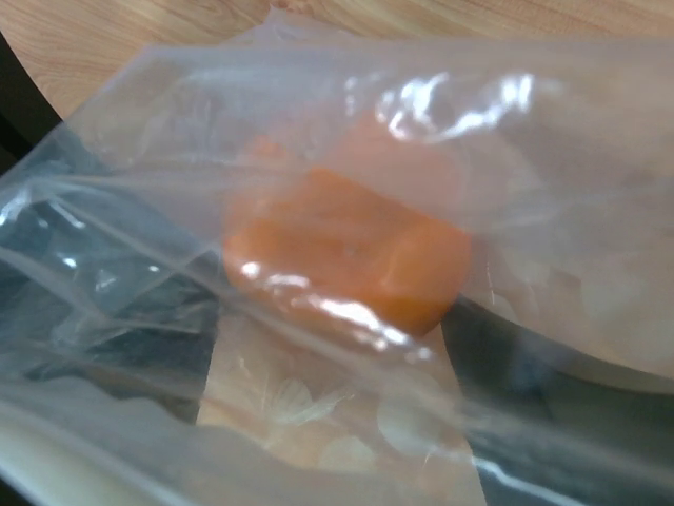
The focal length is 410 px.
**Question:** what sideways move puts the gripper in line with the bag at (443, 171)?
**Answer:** Right 45 millimeters.

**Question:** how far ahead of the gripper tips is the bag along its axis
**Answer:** 48 millimeters.

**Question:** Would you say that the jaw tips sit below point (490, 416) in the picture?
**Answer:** No.

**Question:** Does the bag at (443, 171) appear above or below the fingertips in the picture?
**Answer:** Above.

